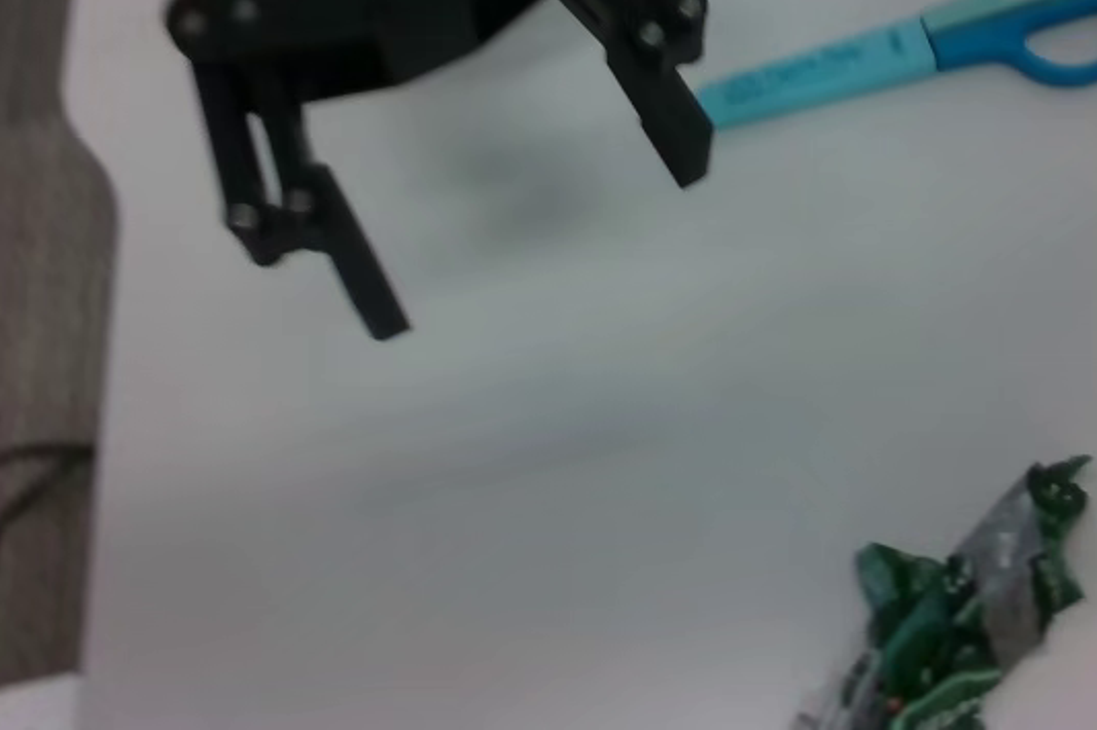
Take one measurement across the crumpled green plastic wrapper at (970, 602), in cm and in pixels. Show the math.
Actual size ≈ 4.2 cm
Endpoints: (857, 561), (1047, 630)
Size in the image = √((1047 - 857)² + (630 - 561)²) = 202 px
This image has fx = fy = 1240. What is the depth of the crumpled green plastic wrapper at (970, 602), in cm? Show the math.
Depth = focal length · actual size / size in the image = 1240 · 4.2 / 202 = 25.8 cm
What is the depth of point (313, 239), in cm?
25.5
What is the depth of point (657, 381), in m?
0.32
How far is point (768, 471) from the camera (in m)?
0.30
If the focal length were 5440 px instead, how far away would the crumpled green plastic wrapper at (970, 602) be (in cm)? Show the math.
Depth = focal length · actual size / size in the image = 5440 · 4.2 / 202 = 113.1 cm
